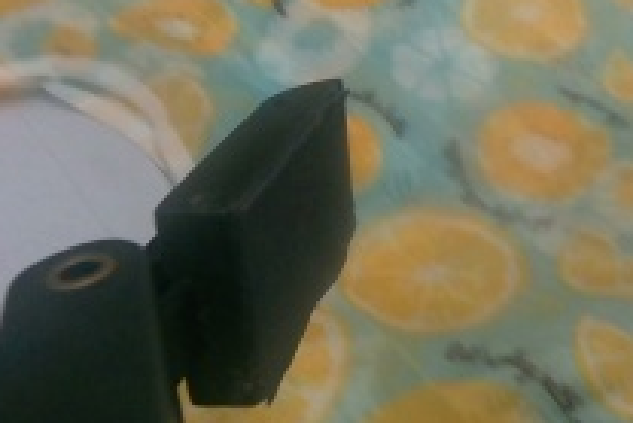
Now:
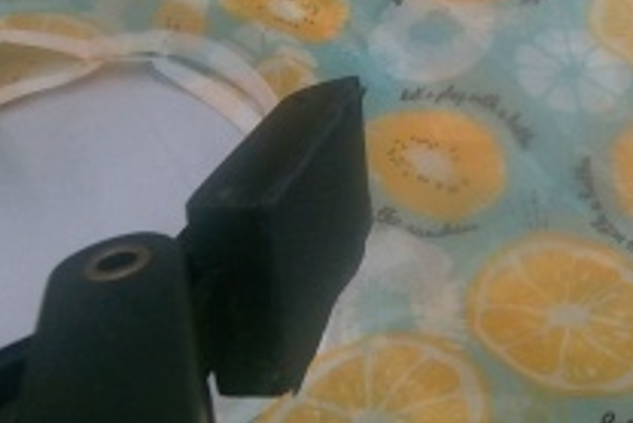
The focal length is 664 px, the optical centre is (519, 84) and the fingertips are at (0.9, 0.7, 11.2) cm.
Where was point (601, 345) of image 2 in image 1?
[458, 293]
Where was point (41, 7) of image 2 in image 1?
out of view
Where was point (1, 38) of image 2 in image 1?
out of view
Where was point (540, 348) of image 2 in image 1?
[403, 301]
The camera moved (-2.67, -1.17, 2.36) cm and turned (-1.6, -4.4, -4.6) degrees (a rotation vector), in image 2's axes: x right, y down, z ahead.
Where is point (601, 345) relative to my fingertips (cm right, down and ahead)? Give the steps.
In image 1: (458, 293)
Lens distortion: small
Corrected for the turn = (458, 293) rotated by (1.6, 4.4, 4.6) degrees = (494, 268)
Disparity in x = 494 − 601 = -107 px
Pixels from centre = 494 − 519 = -25 px
Depth = (focal length × move right − pixels from centre × move ahead) ÷ disparity = (664 × (-2.67) − (-25) × 2.36) ÷ (-107) = (-1772.88 − (-59)) ÷ (-107) = -1713.88 ÷ (-107) = 16.0 cm
Right of the camera = (x − centre x) × depth ÷ focal length = (601 − 519) × 16.0 ÷ 664 = 2.0 cm
Down from the camera = (y − centre y) × depth ÷ focal length = (345 − 84) × 16.0 ÷ 664 = 6.3 cm
From the fingertips = (right, down, depth) − fingertips = (2.0, 6.3, 16.0) − (0.9, 0.7, 11.2) = (1.1, 5.6, 4.8) cm
Between the fingers? no
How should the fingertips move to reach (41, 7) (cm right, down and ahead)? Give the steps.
In image 1: out of view, so can't triangulate
Estimated depth ≈ 23.0 cm
Right of the camera ≈ -16.8 cm
Down from the camera ≈ -2.7 cm
From the fingertips = (right, down, depth) − fingertips = (-16.8, -2.7, 23.0) − (0.9, 0.7, 11.2) = (-17.7, -3.4, 11.8) cm
Between the fingers? no
